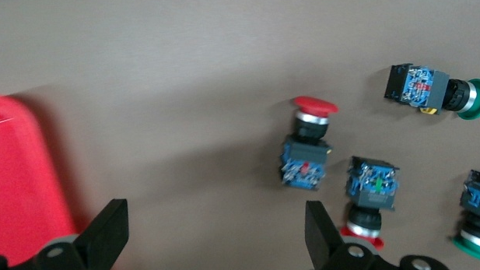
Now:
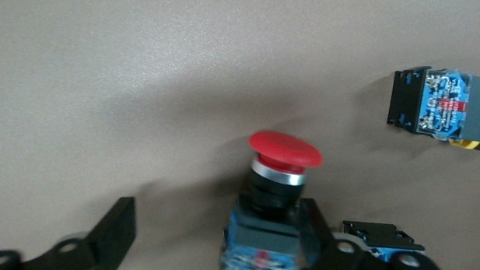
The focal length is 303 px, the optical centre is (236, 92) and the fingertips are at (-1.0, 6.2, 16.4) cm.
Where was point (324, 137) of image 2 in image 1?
[342, 103]
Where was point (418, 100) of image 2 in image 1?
[403, 83]
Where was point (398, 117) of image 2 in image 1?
[391, 93]
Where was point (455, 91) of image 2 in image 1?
[425, 78]
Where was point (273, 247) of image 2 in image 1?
[313, 160]
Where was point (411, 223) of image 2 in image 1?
[395, 160]
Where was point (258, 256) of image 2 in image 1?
[304, 165]
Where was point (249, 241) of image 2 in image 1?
[298, 157]
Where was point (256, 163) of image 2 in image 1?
[298, 113]
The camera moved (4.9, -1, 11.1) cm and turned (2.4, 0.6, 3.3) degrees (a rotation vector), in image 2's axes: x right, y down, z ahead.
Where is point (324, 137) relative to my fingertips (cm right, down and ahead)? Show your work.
Same point in image 1: (342, 103)
Lens distortion: small
Without the rotation = (342, 103) rotated by (-2.4, -0.6, -3.3) degrees = (339, 110)
Disparity in y = 110 − 137 = -27 px
Pixels from centre = 110 − 92 = 18 px
Depth = (focal length × move down − pixels from centre × move ahead) ÷ disparity = (303 × (-1) − 18 × 11.1) ÷ (-27) = (-303 − 199.8) ÷ (-27) = -502.8 ÷ (-27) = 18.6 cm
Right of the camera = (x − centre x) × depth ÷ focal length = (324 − 236) × 18.6 ÷ 303 = 5.4 cm
Down from the camera = (y − centre y) × depth ÷ focal length = (137 − 92) × 18.6 ÷ 303 = 2.8 cm
Offset = (right, down, depth) − fingertips = (5.4, 2.8, 18.6) − (-1.0, 6.2, 16.4) = (6.4, -3.4, 2.2) cm
Between the fingers? no
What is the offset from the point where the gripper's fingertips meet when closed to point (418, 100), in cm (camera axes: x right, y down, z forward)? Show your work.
Same point in image 1: (403, 83)
Lens distortion: small
Without the rotation = (403, 83) rotated by (-2.4, -0.6, -3.3) degrees = (398, 86)
Disparity in x = 398 − 418 = -20 px
Pixels from centre = 398 − 236 = 162 px
Depth = (focal length × move right − pixels from centre × move ahead) ÷ disparity = (303 × 4.9 − 162 × 11.1) ÷ (-20) = (1484.7 − 1798.2) ÷ (-20) = -313.5 ÷ (-20) = 15.7 cm
Right of the camera = (x − centre x) × depth ÷ focal length = (418 − 236) × 15.7 ÷ 303 = 9.4 cm
Down from the camera = (y − centre y) × depth ÷ focal length = (100 − 92) × 15.7 ÷ 303 = 0.4 cm
Offset = (right, down, depth) − fingertips = (9.4, 0.4, 15.7) − (-1.0, 6.2, 16.4) = (10.4, -5.8, -0.7) cm
Between the fingers? no
